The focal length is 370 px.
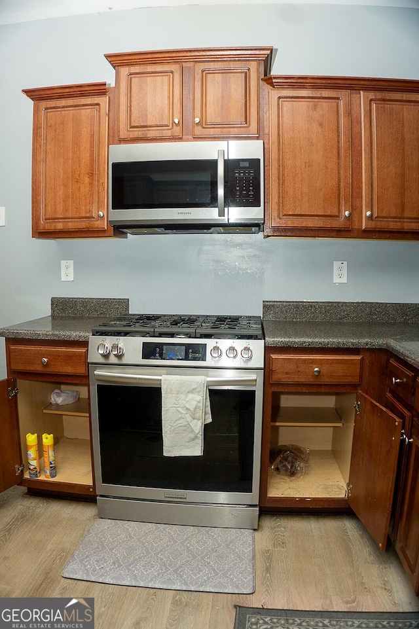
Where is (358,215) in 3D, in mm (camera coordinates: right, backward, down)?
(748, -1844, -500)

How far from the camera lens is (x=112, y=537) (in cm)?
165

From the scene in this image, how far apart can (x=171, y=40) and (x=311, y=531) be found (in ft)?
8.94

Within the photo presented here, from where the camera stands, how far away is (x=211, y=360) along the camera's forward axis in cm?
160

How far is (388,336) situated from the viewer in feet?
5.53

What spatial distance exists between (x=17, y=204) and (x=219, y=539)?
7.29ft

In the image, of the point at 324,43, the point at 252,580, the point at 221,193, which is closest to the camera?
the point at 252,580

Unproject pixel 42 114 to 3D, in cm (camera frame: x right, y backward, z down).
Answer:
(-89, -195, -107)

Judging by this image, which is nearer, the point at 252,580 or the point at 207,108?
the point at 252,580

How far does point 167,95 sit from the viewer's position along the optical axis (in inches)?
72.2

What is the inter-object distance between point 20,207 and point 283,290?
5.65 feet

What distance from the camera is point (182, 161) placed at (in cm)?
181

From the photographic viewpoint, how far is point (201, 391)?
158 centimetres

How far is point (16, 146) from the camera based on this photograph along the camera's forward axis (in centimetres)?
228

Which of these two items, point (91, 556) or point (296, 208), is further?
point (296, 208)

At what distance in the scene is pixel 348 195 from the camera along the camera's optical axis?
183 cm

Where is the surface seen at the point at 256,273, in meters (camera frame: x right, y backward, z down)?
(0.28, -2.18, -0.24)

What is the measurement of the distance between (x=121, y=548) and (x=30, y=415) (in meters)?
0.81

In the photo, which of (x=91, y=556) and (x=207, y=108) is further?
(x=207, y=108)

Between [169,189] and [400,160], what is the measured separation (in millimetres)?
1153

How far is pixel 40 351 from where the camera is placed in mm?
1762

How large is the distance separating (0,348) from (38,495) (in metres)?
1.00

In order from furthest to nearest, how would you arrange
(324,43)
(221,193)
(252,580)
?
(324,43), (221,193), (252,580)
